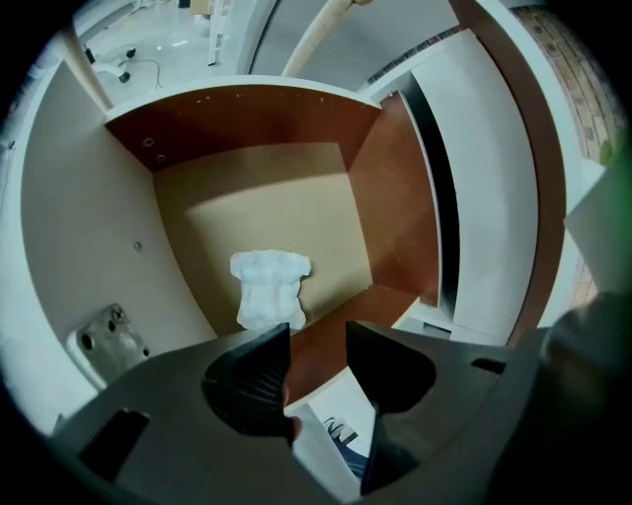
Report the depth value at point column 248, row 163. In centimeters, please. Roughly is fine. 17
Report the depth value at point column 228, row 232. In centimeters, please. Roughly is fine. 17
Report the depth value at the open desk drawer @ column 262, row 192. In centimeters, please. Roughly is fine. 18
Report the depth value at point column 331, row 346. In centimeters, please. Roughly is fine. 17
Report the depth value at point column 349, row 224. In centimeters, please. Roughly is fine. 24
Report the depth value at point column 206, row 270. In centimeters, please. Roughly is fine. 16
